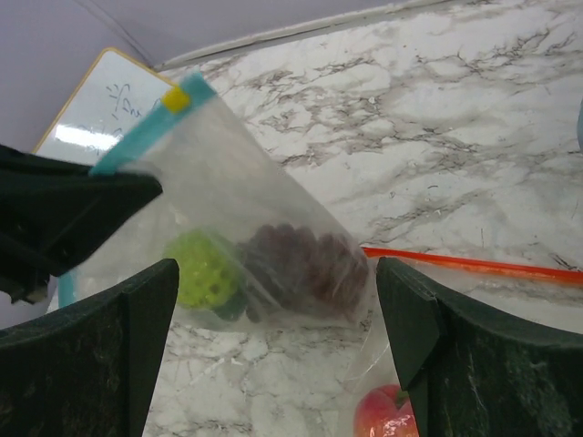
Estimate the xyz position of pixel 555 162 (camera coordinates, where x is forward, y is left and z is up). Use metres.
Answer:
(0.357, -0.264, 0.058)

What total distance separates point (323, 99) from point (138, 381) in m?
0.502

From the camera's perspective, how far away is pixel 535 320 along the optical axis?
0.316 m

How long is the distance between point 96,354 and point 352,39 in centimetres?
58.8

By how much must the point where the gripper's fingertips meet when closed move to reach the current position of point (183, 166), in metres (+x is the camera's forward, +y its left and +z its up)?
(0.086, 0.065, 0.054)

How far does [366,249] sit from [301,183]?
143 mm

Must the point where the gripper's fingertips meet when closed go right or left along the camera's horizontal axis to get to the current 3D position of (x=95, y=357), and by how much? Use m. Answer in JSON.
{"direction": "left", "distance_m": 0.040}

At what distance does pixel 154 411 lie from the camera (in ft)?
1.608

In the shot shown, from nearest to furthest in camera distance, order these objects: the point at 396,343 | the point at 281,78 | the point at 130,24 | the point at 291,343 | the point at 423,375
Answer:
the point at 423,375
the point at 396,343
the point at 291,343
the point at 281,78
the point at 130,24

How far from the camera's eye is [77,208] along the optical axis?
0.220 m

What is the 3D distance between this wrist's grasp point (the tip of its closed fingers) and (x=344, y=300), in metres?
0.218

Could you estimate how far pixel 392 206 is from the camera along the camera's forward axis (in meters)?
0.427

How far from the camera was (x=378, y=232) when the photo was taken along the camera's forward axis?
423 mm

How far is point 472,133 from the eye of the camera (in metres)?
0.410

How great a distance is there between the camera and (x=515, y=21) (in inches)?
17.09

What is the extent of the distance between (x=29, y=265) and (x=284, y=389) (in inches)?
11.66

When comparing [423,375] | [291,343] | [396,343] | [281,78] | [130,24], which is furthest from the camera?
[130,24]

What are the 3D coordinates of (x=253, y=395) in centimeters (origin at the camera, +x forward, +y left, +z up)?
(42.7, 4.7, -21.0)

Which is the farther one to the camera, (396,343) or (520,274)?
(520,274)

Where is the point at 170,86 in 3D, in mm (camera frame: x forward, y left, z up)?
(670, 230, 250)

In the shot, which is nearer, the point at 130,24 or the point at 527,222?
the point at 527,222

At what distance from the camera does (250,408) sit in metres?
0.423

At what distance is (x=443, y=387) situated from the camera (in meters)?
0.087

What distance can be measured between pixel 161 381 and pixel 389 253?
363 mm

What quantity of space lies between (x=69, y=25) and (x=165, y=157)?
2.343 feet

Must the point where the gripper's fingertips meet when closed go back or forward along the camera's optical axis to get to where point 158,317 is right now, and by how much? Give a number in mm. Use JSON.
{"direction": "back", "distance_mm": 24}

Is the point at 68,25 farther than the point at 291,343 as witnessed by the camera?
Yes
